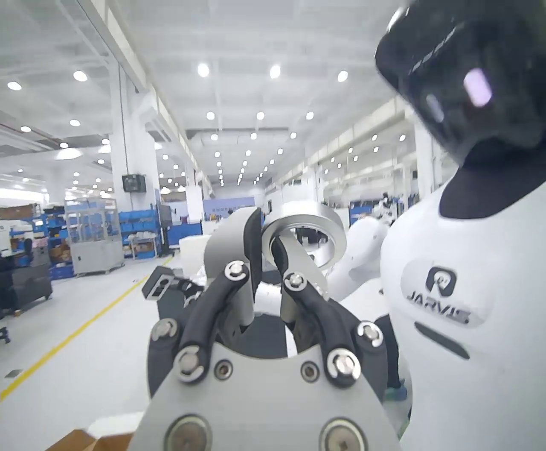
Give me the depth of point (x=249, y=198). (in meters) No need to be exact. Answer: about 7.78 meters
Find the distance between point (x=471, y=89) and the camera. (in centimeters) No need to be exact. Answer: about 20 centimeters
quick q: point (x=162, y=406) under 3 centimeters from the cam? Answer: nope
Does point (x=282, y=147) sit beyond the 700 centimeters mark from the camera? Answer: yep
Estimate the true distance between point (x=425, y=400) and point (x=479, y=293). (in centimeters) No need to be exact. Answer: about 22 centimeters
